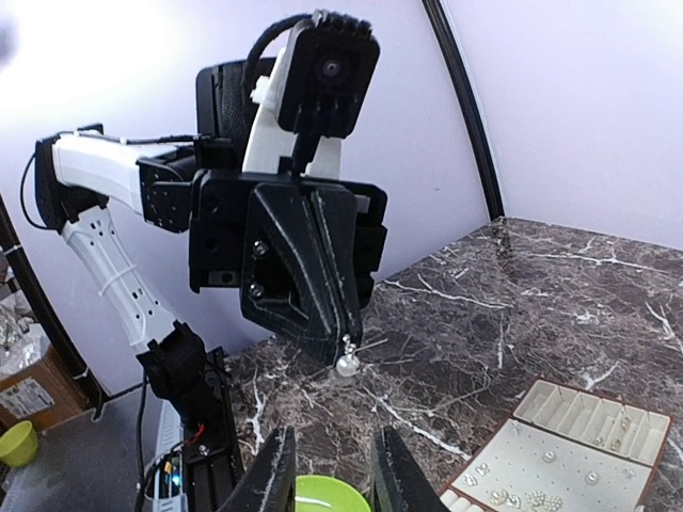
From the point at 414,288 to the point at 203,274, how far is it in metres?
0.525

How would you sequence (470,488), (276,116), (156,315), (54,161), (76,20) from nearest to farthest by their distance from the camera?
(276,116) < (470,488) < (54,161) < (156,315) < (76,20)

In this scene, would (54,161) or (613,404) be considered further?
(54,161)

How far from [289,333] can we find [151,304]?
14.16 inches

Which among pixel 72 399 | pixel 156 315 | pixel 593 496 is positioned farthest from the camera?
pixel 72 399

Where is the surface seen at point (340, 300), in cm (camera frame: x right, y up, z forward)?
(0.3, -1.4, 12.1)

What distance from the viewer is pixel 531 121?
0.645 metres

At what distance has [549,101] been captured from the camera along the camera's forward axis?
22.91 inches

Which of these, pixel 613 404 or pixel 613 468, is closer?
pixel 613 468

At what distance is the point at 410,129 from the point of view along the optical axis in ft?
2.473

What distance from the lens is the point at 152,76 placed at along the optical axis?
553 mm

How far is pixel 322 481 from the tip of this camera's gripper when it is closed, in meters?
0.276

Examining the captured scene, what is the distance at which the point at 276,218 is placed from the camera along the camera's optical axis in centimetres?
14.1

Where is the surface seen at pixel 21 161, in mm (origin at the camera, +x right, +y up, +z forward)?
(-572, 176, 491)

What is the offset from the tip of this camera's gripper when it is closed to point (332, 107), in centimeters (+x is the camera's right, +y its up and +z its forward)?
(0.0, 11.4, 5.1)

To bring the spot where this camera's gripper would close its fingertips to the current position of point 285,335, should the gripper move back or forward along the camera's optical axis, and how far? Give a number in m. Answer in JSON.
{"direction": "forward", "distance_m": 0.049}

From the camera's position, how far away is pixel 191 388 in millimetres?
451

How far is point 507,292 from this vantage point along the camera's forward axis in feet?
1.716

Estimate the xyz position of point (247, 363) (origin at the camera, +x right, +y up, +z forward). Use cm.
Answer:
(-14.8, -18.6, 61.1)

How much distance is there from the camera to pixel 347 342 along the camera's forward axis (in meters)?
0.112

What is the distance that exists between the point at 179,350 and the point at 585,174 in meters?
0.752

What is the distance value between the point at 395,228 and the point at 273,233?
66.4 centimetres

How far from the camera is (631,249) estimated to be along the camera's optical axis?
1.550ft

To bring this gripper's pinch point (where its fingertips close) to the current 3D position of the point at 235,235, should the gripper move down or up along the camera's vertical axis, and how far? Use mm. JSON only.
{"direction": "up", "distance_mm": 62}

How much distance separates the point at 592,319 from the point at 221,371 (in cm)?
58.7

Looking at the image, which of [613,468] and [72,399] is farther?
[72,399]

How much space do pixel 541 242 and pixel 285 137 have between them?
61.9 centimetres
